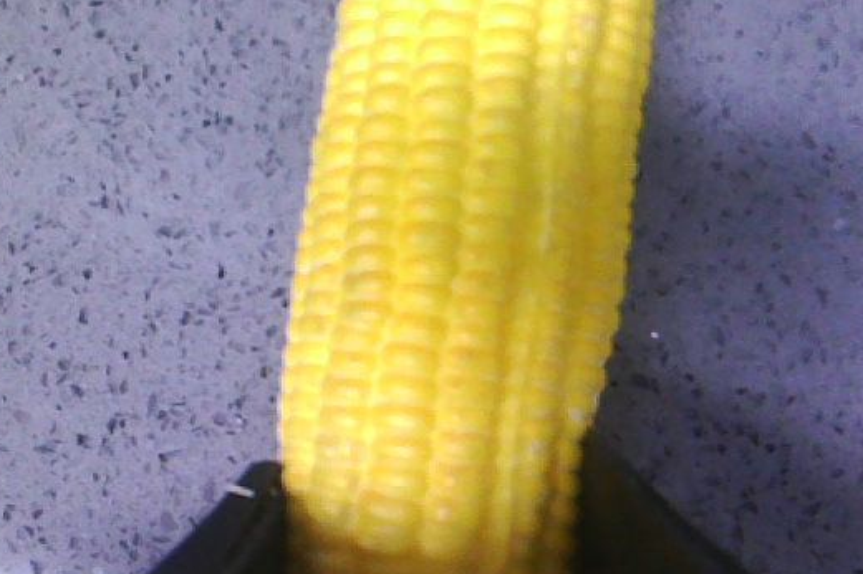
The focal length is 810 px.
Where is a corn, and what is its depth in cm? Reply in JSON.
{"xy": [461, 273], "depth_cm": 10.3}
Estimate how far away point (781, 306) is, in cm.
15.4
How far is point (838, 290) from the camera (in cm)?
15.5
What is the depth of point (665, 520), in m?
0.090
